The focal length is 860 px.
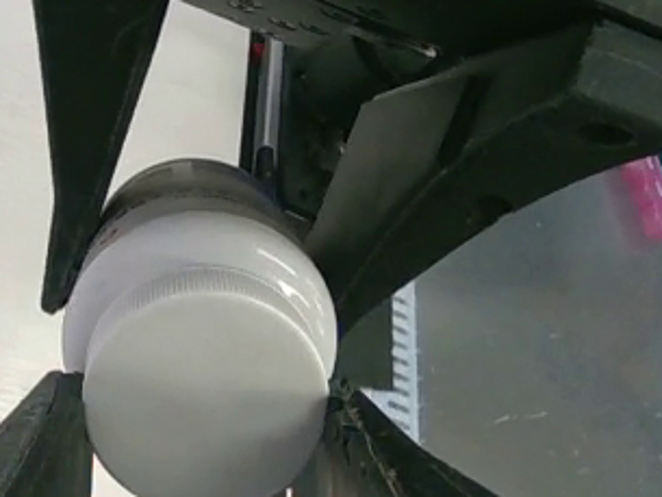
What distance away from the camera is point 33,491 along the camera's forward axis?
93 mm

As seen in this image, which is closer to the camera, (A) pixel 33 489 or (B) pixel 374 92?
(A) pixel 33 489

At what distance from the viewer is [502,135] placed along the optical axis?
0.458 ft

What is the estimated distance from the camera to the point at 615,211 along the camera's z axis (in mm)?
824

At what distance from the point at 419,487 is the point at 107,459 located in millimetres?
37

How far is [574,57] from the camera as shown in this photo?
0.12 m

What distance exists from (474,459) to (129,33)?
474mm

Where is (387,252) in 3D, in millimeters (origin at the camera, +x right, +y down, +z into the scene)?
(11, 1, 171)

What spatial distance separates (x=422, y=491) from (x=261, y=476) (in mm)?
18

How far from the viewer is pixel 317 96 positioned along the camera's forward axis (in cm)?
57.1

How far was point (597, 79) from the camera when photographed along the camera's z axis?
12.2cm

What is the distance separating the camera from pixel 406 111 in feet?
0.59

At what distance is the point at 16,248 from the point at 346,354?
0.21m

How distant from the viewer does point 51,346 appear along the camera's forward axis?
15.53 inches

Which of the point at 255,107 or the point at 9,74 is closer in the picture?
the point at 9,74

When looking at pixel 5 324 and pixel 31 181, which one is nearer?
pixel 5 324

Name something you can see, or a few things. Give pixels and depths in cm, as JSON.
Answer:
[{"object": "cap", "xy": [207, 385], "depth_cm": 13.0}]

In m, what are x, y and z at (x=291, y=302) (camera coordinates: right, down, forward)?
(-0.007, 0.009, 0.142)
